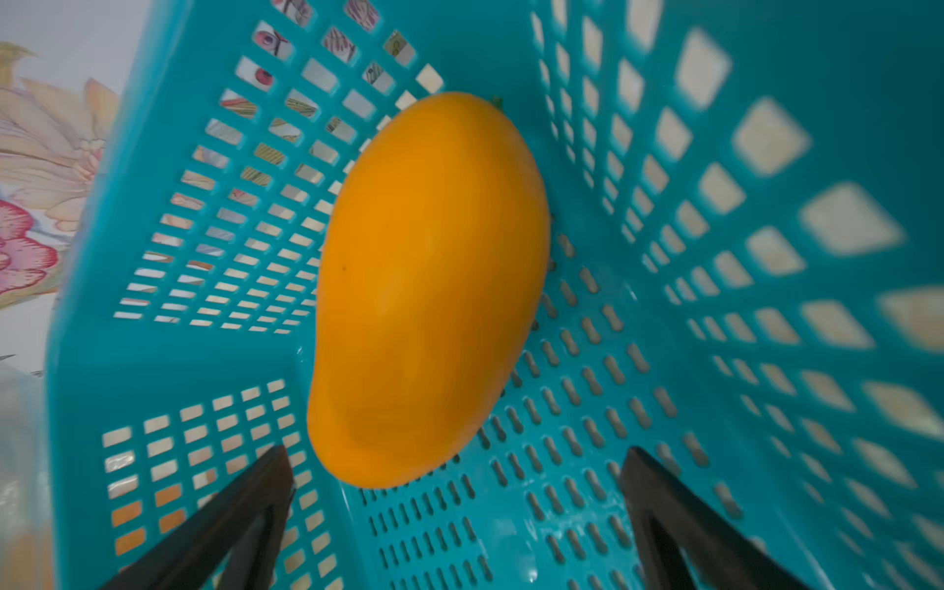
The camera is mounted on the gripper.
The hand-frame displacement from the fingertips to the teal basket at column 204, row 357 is 0.140 m to the left, 0.025 m down and 0.079 m forward.
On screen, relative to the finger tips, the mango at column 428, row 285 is higher.
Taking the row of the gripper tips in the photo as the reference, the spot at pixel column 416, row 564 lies below it.
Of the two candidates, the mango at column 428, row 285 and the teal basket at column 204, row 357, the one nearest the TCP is the mango.
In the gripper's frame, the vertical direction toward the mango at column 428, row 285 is up.
